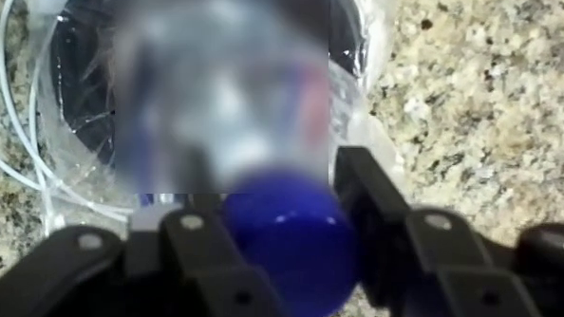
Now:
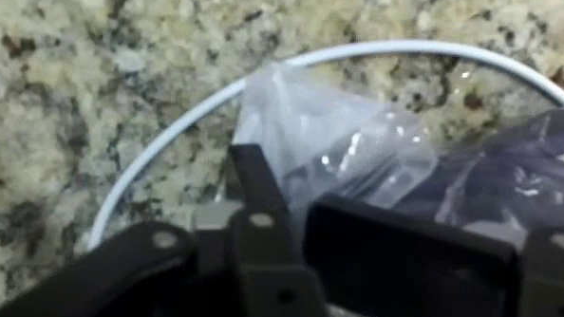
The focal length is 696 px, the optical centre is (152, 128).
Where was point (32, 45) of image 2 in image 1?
out of view
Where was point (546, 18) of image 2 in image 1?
out of view
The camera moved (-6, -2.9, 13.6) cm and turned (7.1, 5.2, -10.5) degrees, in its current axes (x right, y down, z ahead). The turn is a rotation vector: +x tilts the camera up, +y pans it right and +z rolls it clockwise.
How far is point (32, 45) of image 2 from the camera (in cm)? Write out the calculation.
Match in image 1: out of view, so can't triangulate
Estimated depth ~ 16.7 cm
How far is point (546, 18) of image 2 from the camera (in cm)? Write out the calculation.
Match in image 1: out of view, so can't triangulate
Estimated depth ~ 17.9 cm
